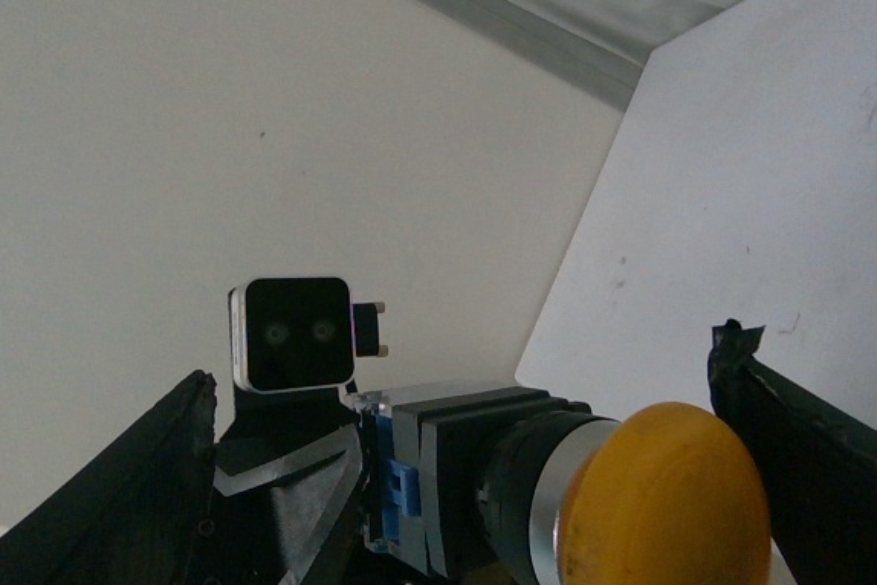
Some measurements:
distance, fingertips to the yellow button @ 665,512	39 millimetres
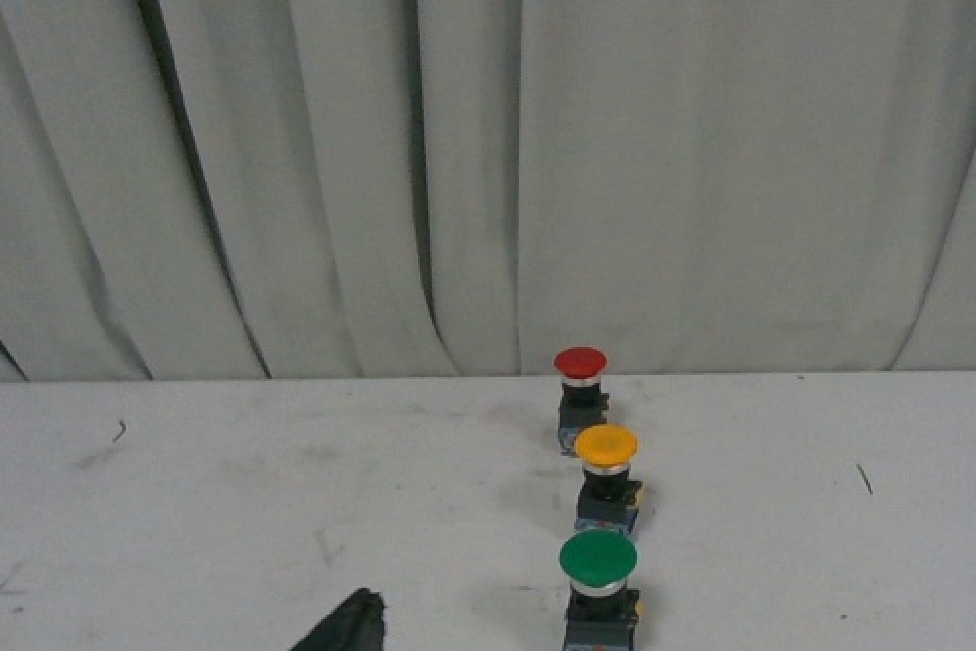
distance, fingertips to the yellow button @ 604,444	370 millimetres
